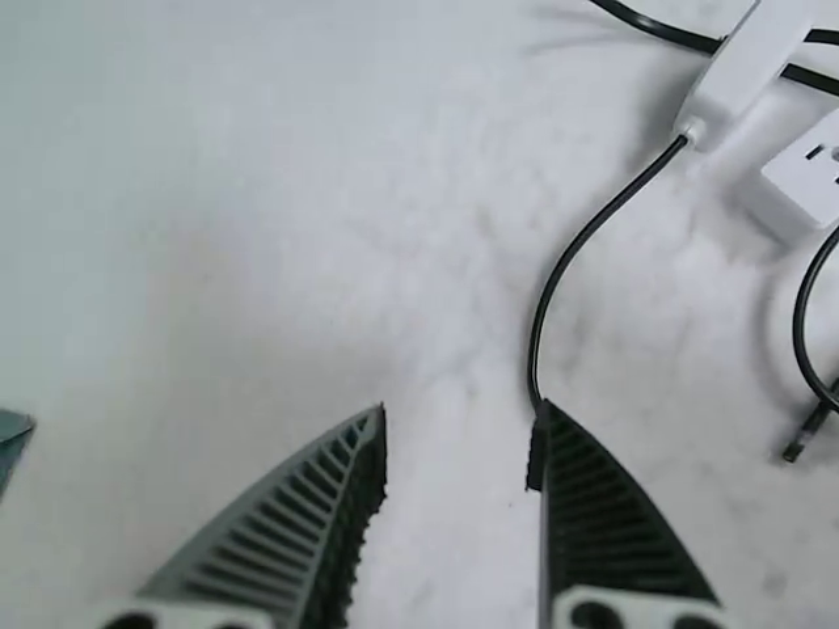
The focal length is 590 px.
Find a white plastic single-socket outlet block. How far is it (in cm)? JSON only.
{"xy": [793, 193], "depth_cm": 19.0}
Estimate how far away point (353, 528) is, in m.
0.10
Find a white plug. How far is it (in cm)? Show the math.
Position in the image: (755, 53)
Edges: (720, 49), (768, 85)
Apparent size = sqrt((768 - 720)**2 + (85 - 49)**2) = 60 px
Physical size ~ 2.0 cm
Distance from the camera = focal length * physical size / apparent size = 590 * 2.0 / 60 = 19.7 cm
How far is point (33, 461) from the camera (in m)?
0.22
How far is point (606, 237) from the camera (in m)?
0.22
